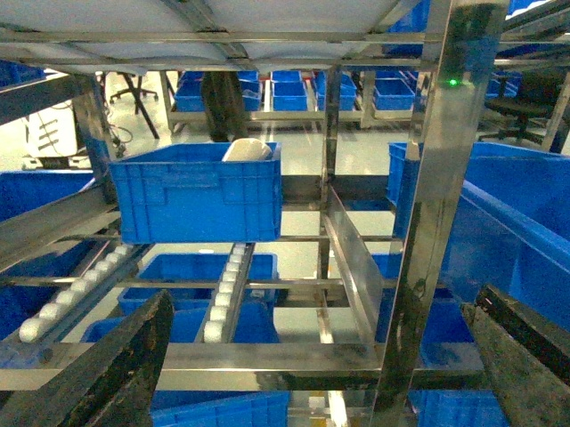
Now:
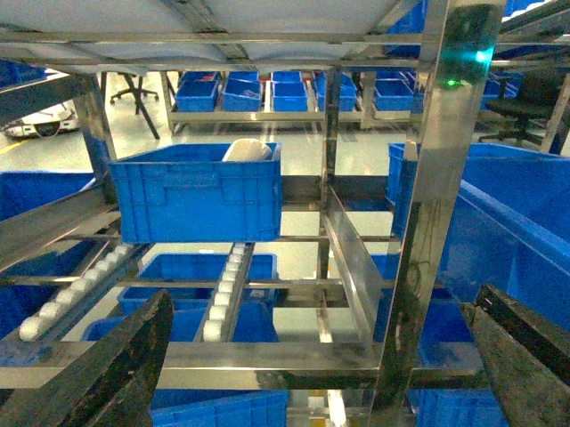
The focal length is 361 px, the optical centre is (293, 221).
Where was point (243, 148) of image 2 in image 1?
[243, 147]
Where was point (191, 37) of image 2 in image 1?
[191, 37]
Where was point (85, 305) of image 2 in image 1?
[85, 306]
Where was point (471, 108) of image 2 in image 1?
[474, 109]
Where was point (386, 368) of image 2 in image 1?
[387, 369]
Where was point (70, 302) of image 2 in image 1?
[70, 302]
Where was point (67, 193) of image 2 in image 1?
[66, 193]
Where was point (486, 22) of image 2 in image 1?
[489, 22]
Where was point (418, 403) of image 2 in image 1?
[419, 403]
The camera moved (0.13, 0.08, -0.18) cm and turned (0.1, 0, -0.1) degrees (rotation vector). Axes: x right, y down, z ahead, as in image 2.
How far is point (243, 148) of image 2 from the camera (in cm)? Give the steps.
Match in image 1: (243, 147)
Lens distortion: small
With the camera's turn undone = (243, 147) rotated by (-0.1, 0, 0.1) degrees = (243, 148)
Parallax in x = 243 - 243 = 0 px, too small to triangulate
Estimated depth ~ 95.1 cm
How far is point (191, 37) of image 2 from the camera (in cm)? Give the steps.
Match in image 1: (191, 37)
Lens distortion: small
With the camera's turn undone = (191, 37) rotated by (-0.1, 0, 0.1) degrees = (191, 38)
Parallax in y = 38 - 37 = 1 px, too small to triangulate
Estimated depth ~ 45.3 cm
